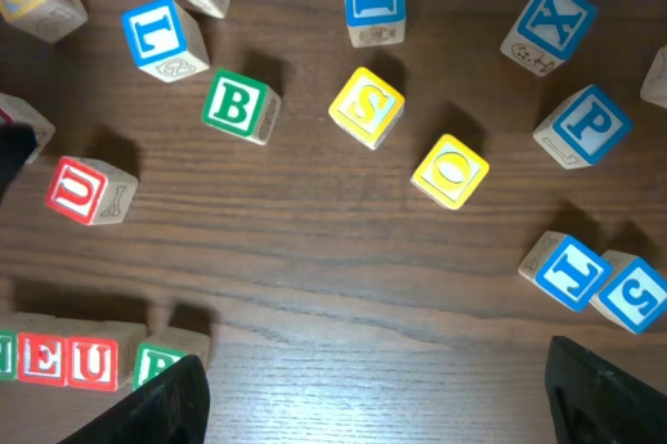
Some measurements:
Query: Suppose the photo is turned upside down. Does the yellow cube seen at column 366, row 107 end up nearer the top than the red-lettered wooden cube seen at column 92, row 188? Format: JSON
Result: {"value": "no"}
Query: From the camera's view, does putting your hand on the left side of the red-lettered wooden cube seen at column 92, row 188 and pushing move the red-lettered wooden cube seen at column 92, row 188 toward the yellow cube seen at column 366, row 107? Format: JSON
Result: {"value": "yes"}
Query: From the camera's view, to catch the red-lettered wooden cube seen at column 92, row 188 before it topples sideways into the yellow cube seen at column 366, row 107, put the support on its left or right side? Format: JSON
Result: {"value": "right"}
